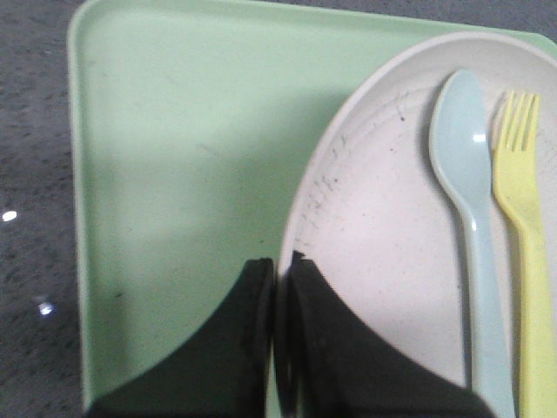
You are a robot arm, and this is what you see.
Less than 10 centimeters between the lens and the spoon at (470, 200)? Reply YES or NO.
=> NO
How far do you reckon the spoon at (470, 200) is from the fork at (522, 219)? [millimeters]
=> 25 millimeters
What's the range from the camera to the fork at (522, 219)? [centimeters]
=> 17.4 centimeters
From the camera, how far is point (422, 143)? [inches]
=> 6.6 inches
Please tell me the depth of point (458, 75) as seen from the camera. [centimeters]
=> 16.6 centimeters
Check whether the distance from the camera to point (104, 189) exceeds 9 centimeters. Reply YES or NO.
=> YES
